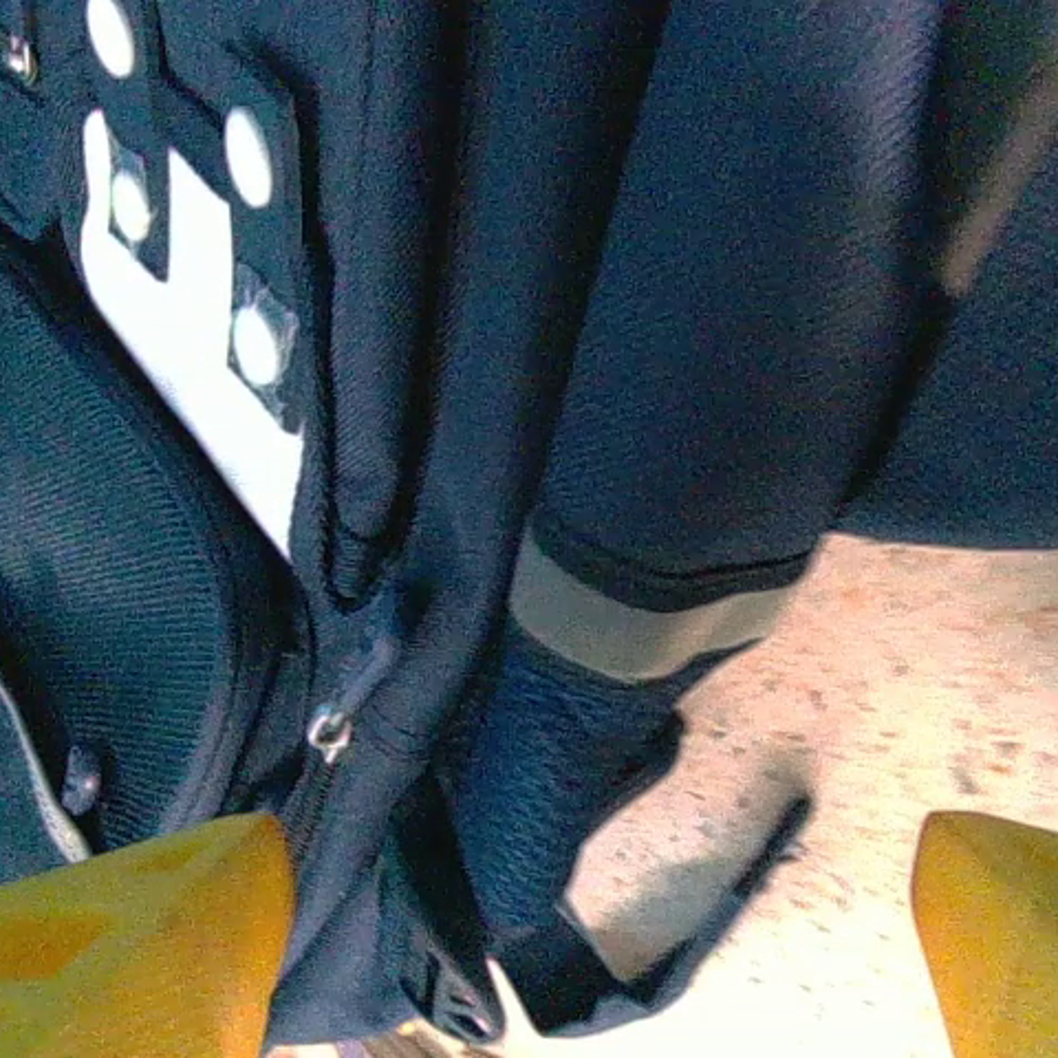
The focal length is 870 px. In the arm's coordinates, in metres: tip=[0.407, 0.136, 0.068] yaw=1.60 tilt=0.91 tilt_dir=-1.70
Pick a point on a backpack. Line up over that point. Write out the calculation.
Backpack: pixel (400, 380)
Going straight down, the gripper lands at: (904, 694)
Offset right in the picture ≈ -0.060 m
Offset up in the picture ≈ 0.043 m
Picture right, in the arm's axes = (cos(yaw), sin(yaw)) = (cos(1.60), sin(1.60)) = (-0.029, 1.000)
Picture up, in the arm's axes = (-sin(yaw), cos(yaw)) = (-1.000, -0.029)
Move = offset right × picture right + offset up × picture up = -0.060 × (-0.029, 1.000) + 0.043 × (-1.000, -0.029) = (-0.041, -0.061) m
New position = tip + move = (0.407, 0.136) + (-0.041, -0.061) = (0.366, 0.075) m
Distance to move = √((-0.041)² + (-0.061)²) = 0.073 m
Already lined up (within 0.02 m)? 0.073 ≥ 0.02, so no
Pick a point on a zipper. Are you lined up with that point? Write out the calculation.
Zipper: pixel (7, 45)
Going straight down, the gripper lands at: (904, 694)
Offset right in the picture ≈ -0.212 m
Offset up in the picture ≈ 0.110 m
Picture right, in the arm's axes = (cos(yaw), sin(yaw)) = (cos(1.60), sin(1.60)) = (-0.029, 1.000)
Picture up, in the arm's axes = (-sin(yaw), cos(yaw)) = (-1.000, -0.029)
Move = offset right × picture right + offset up × picture up = -0.212 × (-0.029, 1.000) + 0.110 × (-1.000, -0.029) = (-0.104, -0.215) m
New position = tip + move = (0.407, 0.136) + (-0.104, -0.215) = (0.303, -0.079) m
Distance to move = √((-0.104)² + (-0.215)²) = 0.239 m
Lined up (within 0.02 m)? 0.239 ≥ 0.02, so no
